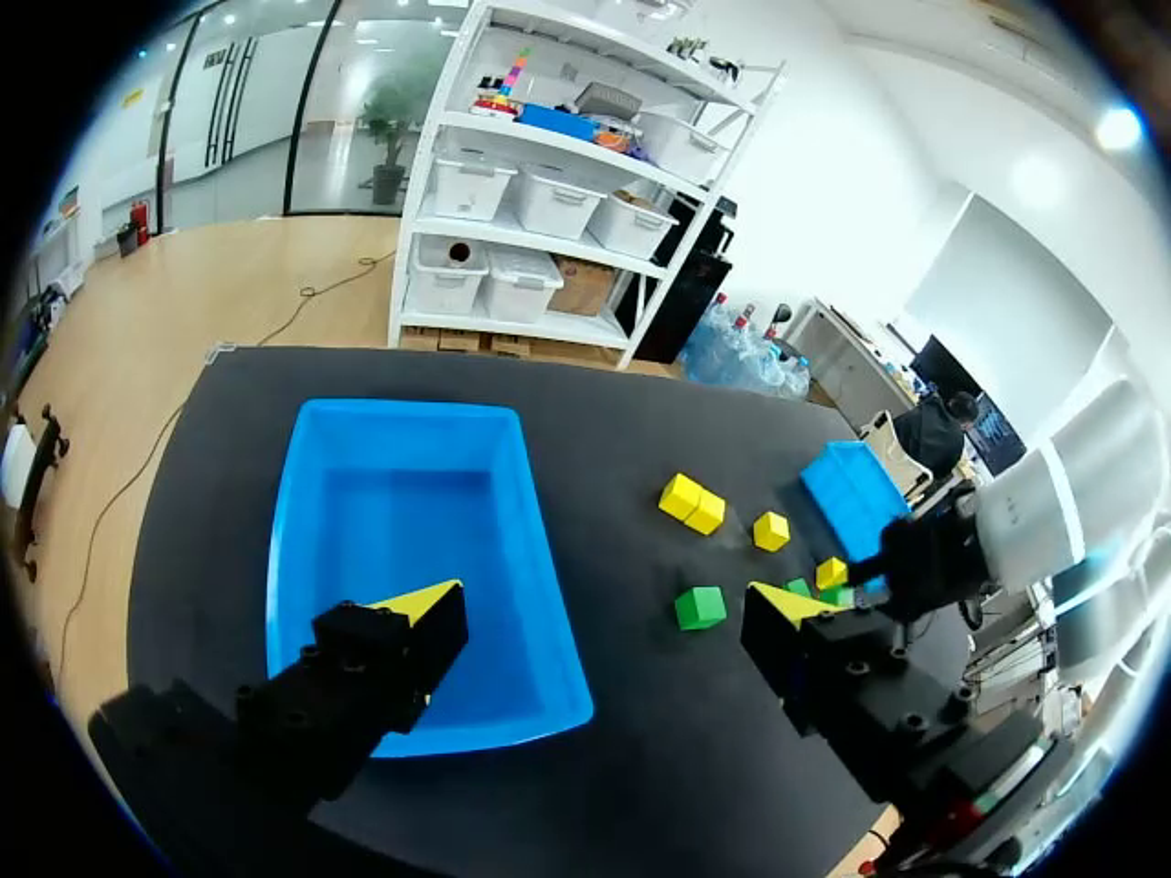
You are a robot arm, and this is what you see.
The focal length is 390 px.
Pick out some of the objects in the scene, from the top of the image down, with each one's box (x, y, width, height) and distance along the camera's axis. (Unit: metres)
white plastic storage box: [637, 112, 93, 73]; 1.083 m
white plastic storage box: [434, 150, 84, 71]; 1.027 m
white plastic storage box: [516, 165, 90, 75]; 1.171 m
white plastic storage box: [589, 192, 90, 68]; 1.319 m
white storage shelf: [414, 194, 252, 84]; 1.172 m
white plastic storage box: [408, 236, 81, 79]; 1.263 m
white plastic storage box: [485, 245, 79, 77]; 1.394 m
white storage shelf: [401, 293, 228, 58]; 1.795 m
large blue plastic tray: [265, 399, 328, 358]; 0.266 m
large blue plastic tray: [801, 441, 110, 152]; 0.458 m
yellow cube: [659, 474, 44, 47]; 0.370 m
yellow cube: [684, 488, 42, 48]; 0.369 m
yellow cube: [752, 512, 38, 40]; 0.389 m
yellow cube: [816, 556, 31, 35]; 0.385 m
green cube: [675, 587, 51, 44]; 0.289 m

